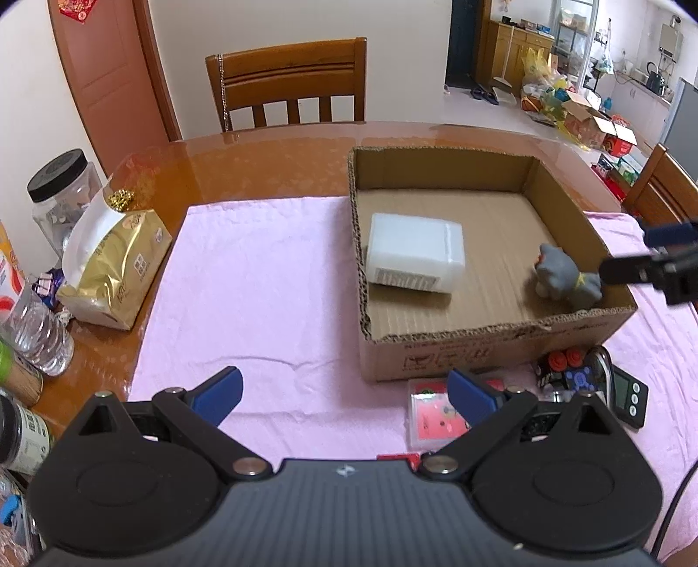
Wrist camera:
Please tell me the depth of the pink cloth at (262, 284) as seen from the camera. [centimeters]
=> 32.1 centimetres
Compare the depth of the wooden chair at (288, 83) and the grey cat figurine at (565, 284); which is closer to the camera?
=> The grey cat figurine
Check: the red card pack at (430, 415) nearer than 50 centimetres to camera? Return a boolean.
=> True
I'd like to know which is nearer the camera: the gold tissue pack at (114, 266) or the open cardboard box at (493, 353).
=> The open cardboard box
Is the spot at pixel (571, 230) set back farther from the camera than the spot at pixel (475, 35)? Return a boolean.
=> False
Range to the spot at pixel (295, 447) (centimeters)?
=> 22.8 centimetres
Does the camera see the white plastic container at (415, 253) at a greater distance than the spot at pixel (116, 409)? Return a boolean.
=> True
